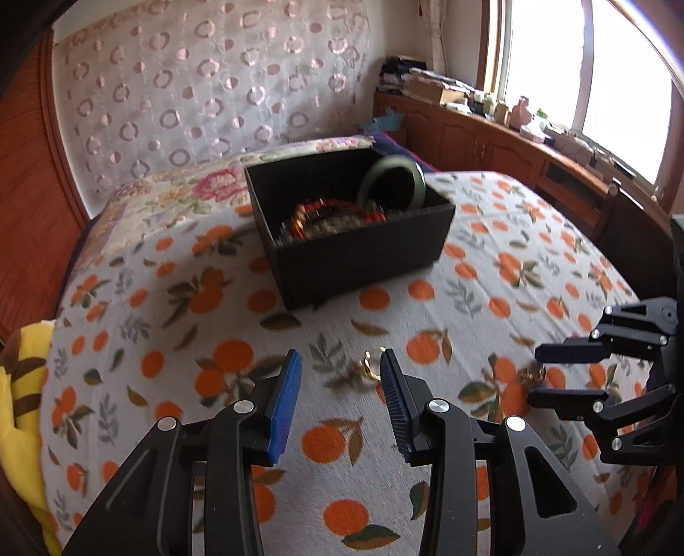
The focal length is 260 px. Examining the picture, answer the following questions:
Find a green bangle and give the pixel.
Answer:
(391, 182)

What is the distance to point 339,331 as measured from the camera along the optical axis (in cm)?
16.4

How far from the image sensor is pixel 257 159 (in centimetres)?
104.9

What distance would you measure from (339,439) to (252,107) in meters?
2.05

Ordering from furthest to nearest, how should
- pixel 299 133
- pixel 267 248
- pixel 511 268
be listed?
pixel 299 133 → pixel 511 268 → pixel 267 248

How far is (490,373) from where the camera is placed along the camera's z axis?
0.14m

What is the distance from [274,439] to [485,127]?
1590 mm

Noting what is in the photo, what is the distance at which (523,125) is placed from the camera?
1.00m

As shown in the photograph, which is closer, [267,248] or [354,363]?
[354,363]

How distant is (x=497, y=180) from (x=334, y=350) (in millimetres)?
388

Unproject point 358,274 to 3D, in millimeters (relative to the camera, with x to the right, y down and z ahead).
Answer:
(11, -11, 173)

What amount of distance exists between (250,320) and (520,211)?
352 millimetres

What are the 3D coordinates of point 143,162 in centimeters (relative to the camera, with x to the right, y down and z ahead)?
(-144.1, -93.6, 133.4)

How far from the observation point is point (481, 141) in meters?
1.14

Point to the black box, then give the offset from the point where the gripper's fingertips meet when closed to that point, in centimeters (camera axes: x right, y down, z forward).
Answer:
[355,240], offset (0.8, -6.4, 1.8)

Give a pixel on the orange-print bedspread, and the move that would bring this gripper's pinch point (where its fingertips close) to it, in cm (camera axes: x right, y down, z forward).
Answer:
[180,325], offset (-11.5, -1.0, 3.1)

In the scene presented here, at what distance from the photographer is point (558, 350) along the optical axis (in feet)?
0.42

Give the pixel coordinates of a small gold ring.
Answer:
[371, 369]

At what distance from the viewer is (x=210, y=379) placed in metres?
0.14

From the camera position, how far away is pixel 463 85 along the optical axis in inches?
47.73

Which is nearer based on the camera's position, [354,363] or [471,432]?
[471,432]
